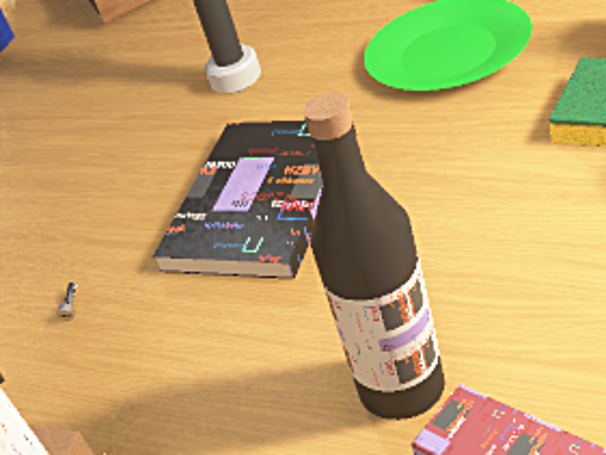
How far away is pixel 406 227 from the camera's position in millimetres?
702

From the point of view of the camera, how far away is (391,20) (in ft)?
4.262

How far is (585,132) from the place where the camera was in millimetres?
1002

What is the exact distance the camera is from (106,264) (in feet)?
3.492

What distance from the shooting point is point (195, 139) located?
121.0 cm

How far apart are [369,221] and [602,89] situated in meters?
0.450

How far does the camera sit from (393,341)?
74.4 cm

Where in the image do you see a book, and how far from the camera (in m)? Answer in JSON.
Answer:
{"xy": [249, 205], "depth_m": 1.040}

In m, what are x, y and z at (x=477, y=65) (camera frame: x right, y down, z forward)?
(0.203, -0.189, 1.163)

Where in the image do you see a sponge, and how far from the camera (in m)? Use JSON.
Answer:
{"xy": [600, 102], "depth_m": 1.009}

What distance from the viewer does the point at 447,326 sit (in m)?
0.875

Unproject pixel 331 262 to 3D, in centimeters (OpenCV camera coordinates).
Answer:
(2.0, 2.6, 69.7)

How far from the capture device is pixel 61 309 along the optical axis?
995mm

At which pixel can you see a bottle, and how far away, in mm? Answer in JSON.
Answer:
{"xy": [372, 274], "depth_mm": 695}
